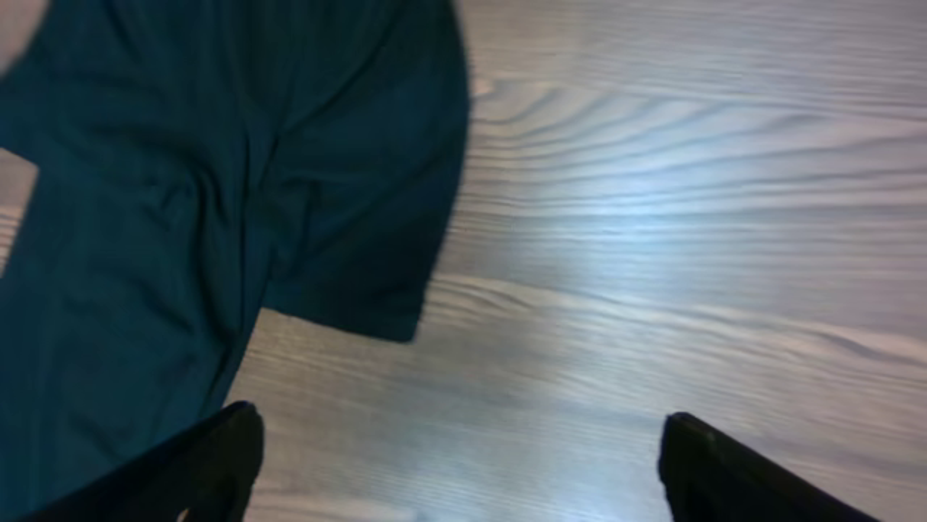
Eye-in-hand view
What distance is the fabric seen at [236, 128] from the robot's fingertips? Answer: 287 mm
